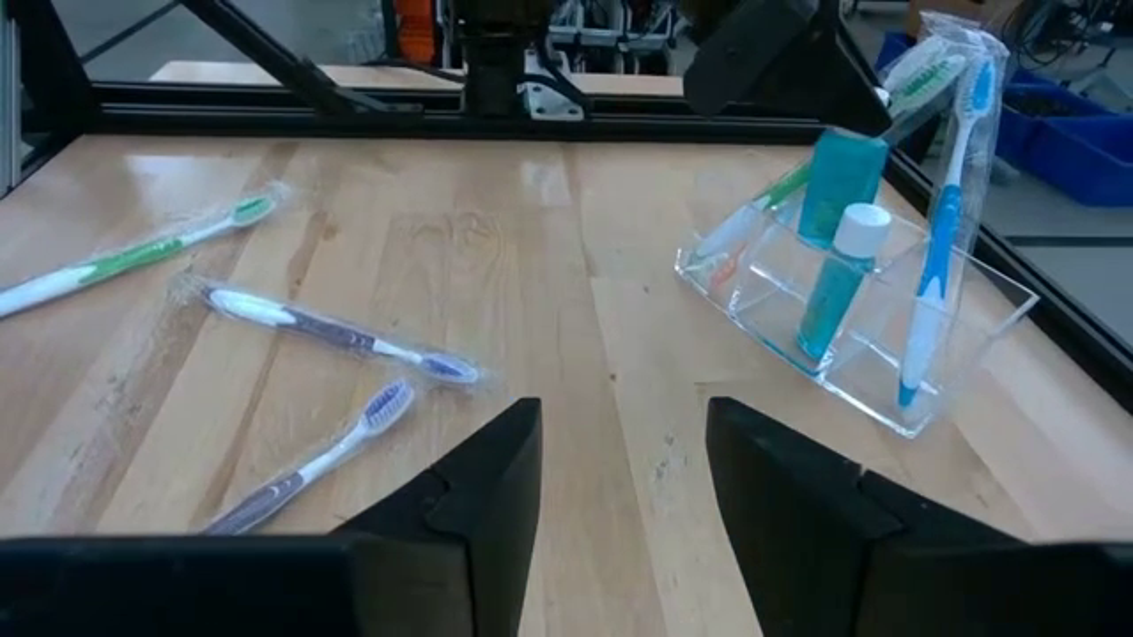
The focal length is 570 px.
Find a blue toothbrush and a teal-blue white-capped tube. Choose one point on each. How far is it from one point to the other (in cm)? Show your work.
Blue toothbrush: at (978, 89), depth ≈ 27.5 cm
Teal-blue white-capped tube: at (868, 220), depth ≈ 28.0 cm
Difference in the image plane ≈ 8.1 cm
Depth difference = 28.0 − 27.5 = 0.5 cm
Distance = √(difference in the image plane² + depth difference²) = √(8.1² + 0.5²) = 8.1 cm
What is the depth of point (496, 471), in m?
0.074
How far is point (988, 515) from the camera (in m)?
0.273
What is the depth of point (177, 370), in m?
0.304
